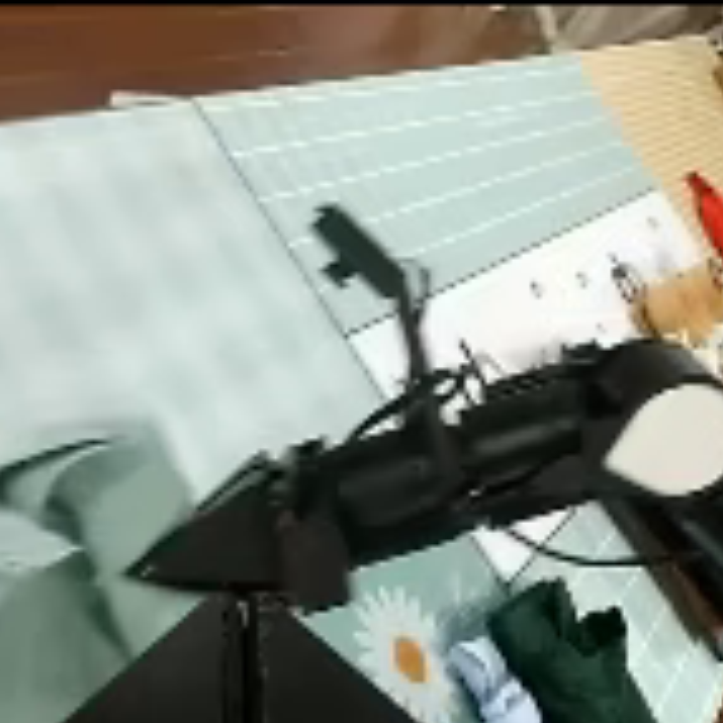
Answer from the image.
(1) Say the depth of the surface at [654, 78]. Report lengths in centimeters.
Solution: I'd estimate 224.8 centimeters.
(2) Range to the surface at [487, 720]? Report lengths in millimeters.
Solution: Around 915 millimeters.
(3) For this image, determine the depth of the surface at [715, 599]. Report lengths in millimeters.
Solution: I'd say 1287 millimeters.
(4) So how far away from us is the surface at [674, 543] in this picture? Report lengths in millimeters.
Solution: Estimated at 1220 millimeters.
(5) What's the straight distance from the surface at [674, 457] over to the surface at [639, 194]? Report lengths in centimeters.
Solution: 130.7 centimeters
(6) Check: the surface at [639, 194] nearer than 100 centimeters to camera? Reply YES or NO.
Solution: NO.
